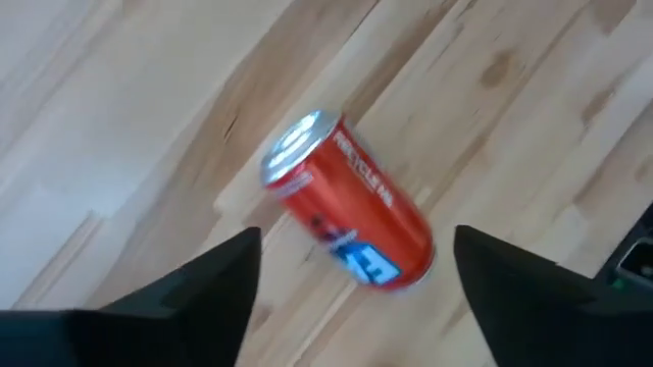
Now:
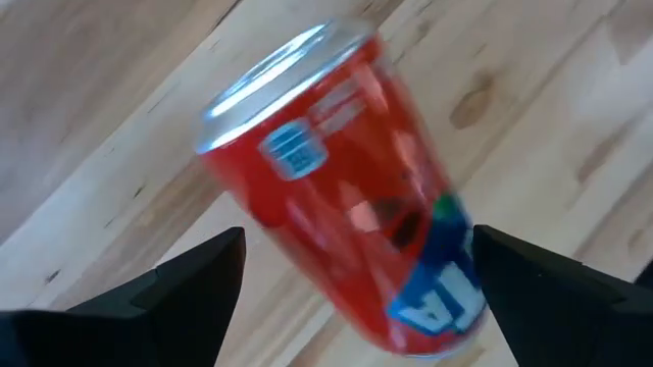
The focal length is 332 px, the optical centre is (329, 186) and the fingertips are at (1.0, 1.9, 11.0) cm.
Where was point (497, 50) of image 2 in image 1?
[508, 37]
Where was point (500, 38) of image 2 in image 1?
[509, 29]
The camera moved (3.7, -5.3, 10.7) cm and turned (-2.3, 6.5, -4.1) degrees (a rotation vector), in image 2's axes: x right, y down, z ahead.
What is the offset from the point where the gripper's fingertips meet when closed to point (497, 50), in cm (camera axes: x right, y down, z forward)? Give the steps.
Same point in image 1: (508, 37)
Lens distortion: small, but the parallax is too slight for a reliable depth
Depth by eye ≈ 16.9 cm
Right of the camera ≈ 8.7 cm
Down from the camera ≈ -7.0 cm
Offset = (right, down, depth) − fingertips = (8.7, -7.0, 16.9) − (1.0, 1.9, 11.0) = (7.7, -8.9, 5.9) cm
Between the fingers? no
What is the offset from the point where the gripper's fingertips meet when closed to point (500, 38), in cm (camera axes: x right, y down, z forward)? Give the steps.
Same point in image 1: (509, 29)
Lens distortion: small, but the parallax is too slight for a reliable depth
Depth by eye ≈ 16.8 cm
Right of the camera ≈ 8.8 cm
Down from the camera ≈ -7.6 cm
Offset = (right, down, depth) − fingertips = (8.8, -7.6, 16.8) − (1.0, 1.9, 11.0) = (7.8, -9.5, 5.8) cm
Between the fingers? no
